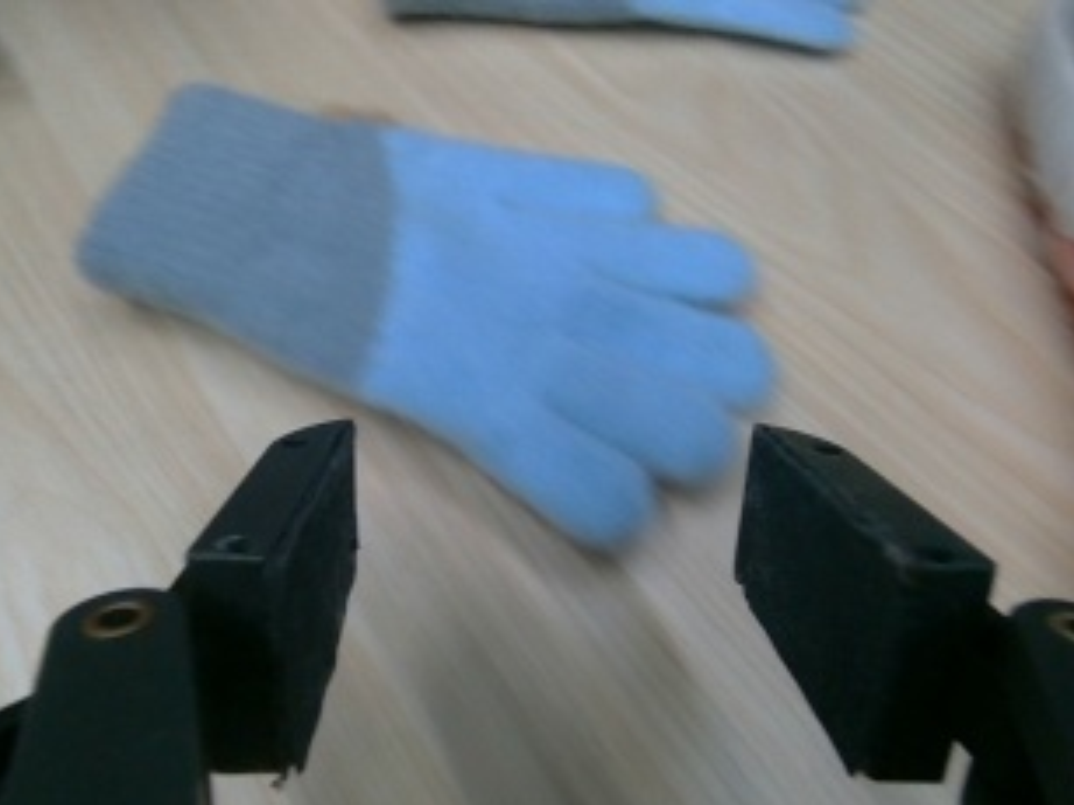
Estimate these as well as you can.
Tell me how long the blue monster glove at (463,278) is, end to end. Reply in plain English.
Roughly 12.8 centimetres.
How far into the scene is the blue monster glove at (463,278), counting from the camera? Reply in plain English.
It's roughly 14.5 centimetres from the lens.
